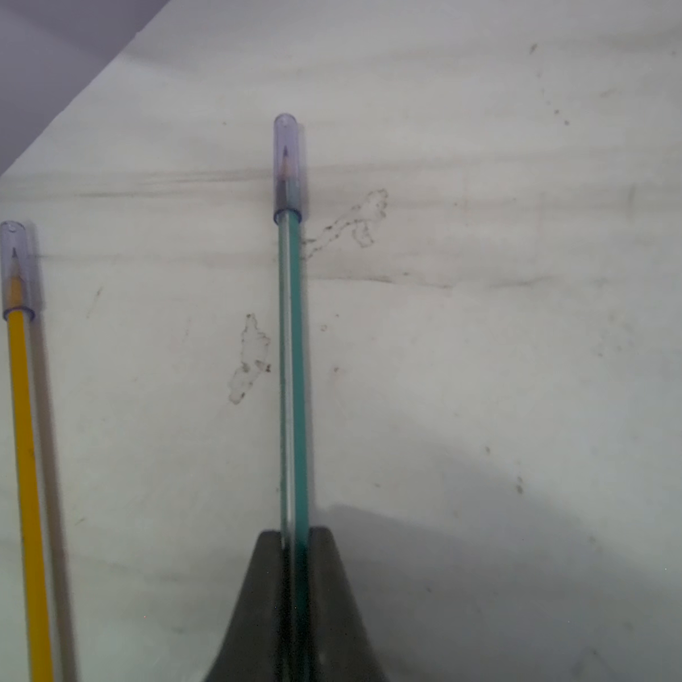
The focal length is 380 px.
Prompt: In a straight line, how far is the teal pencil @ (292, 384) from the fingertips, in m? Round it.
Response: 0.04 m

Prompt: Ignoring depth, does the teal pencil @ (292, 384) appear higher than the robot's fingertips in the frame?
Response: yes

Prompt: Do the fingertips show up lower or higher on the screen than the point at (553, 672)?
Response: higher

